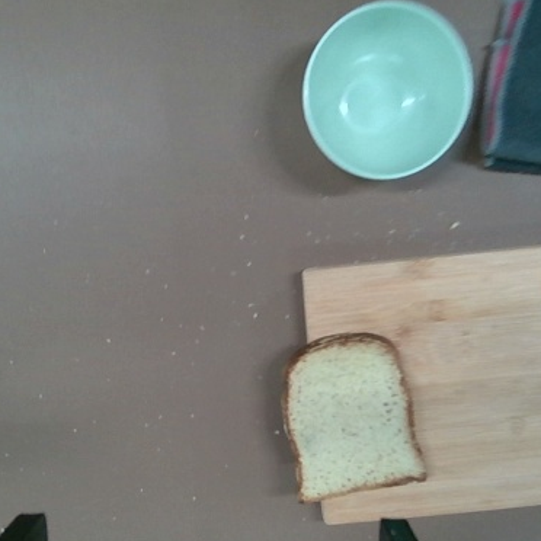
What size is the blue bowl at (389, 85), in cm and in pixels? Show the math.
Actual size ≈ 12.0 cm
Edges: (324, 152), (451, 26)
Apparent size = √((451 - 324)² + (152 - 26)²) = 179 px
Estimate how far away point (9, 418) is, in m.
0.52
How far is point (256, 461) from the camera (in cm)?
52.6
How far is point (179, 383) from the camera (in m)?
0.51
